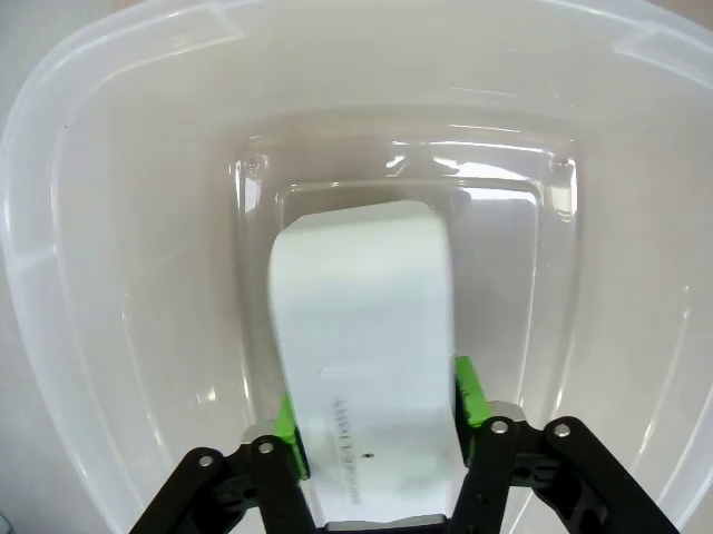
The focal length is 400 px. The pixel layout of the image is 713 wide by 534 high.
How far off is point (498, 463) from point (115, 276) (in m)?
0.192

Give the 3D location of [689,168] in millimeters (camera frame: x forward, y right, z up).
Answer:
(149, 169, 53)

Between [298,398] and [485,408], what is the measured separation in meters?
0.054

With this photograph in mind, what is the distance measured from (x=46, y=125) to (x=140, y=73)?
70 millimetres

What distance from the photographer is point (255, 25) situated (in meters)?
0.145

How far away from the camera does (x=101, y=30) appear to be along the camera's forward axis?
0.145 metres

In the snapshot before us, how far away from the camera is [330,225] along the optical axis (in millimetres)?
102

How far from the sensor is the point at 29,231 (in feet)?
0.590

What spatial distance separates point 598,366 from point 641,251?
2.56 inches

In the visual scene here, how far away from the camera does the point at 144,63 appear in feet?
0.496

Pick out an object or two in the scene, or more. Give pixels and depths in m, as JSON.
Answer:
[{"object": "clock", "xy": [363, 312], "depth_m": 0.098}, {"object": "bin floor", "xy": [135, 221], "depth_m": 0.174}]

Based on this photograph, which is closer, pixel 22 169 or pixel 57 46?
pixel 57 46

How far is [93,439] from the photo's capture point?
22.6cm

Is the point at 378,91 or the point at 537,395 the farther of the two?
the point at 537,395

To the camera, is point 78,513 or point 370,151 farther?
point 78,513

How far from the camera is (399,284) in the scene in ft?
0.318

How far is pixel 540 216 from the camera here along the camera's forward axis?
164 millimetres

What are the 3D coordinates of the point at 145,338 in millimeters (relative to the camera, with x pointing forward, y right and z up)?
(194, -113, -36)
